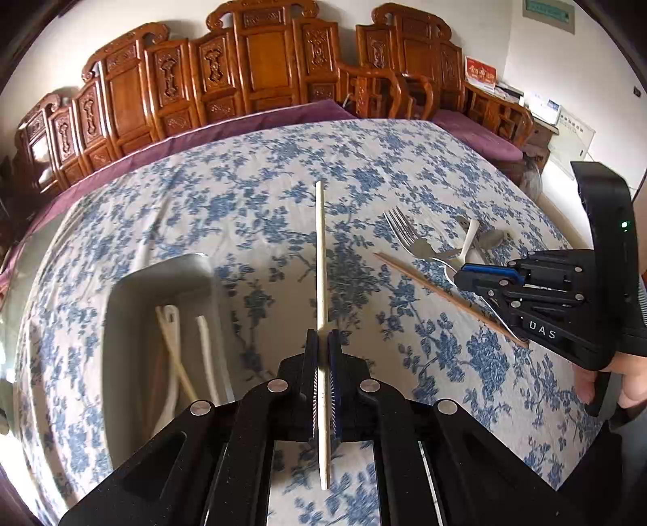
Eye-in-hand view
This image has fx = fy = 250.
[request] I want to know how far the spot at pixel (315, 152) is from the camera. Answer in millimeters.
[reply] Somewhere near 422 mm.
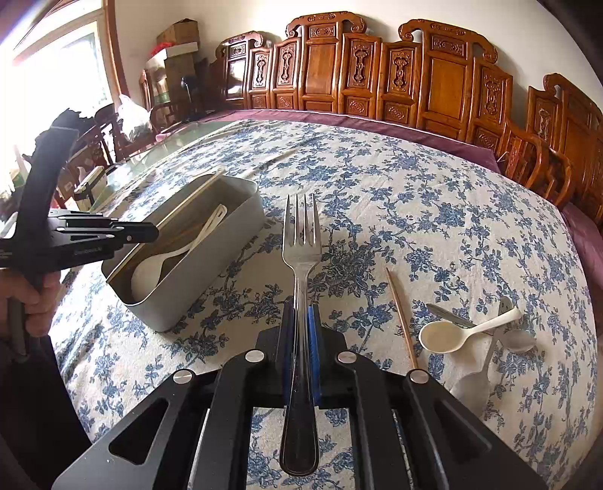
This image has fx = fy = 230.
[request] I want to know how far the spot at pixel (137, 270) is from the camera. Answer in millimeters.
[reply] Somewhere near 236 mm.
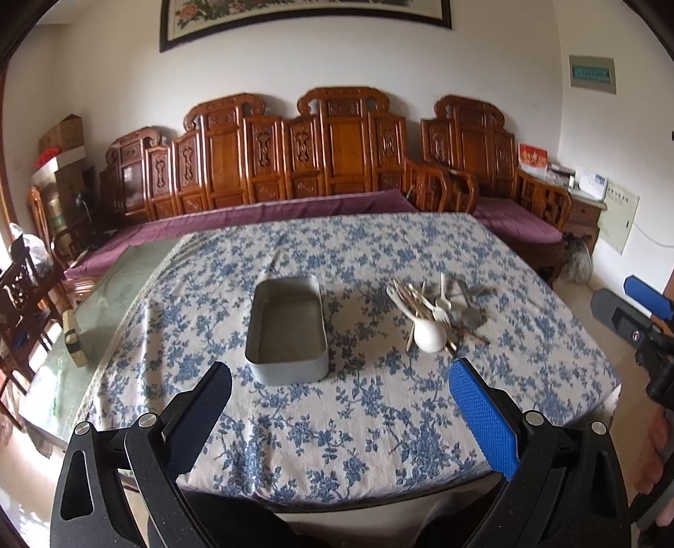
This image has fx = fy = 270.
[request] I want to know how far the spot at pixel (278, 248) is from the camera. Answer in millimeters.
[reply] Somewhere near 733 mm.
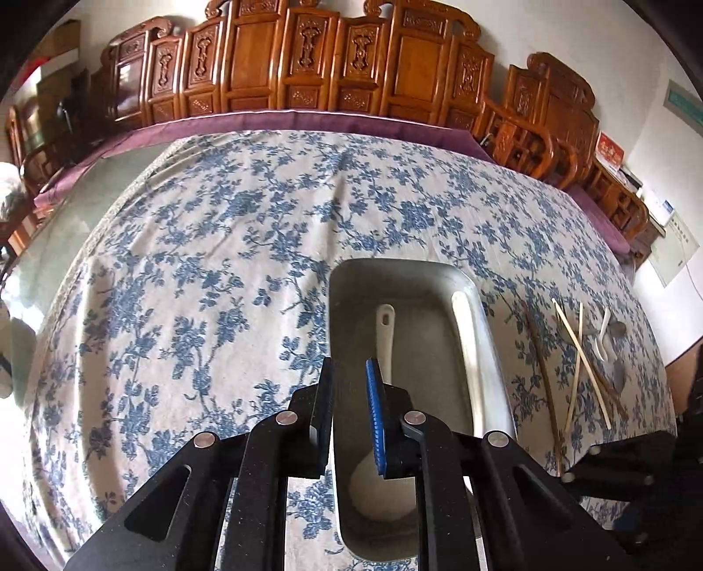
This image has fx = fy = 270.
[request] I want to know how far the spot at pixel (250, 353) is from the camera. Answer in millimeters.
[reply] Somewhere near 208 mm.
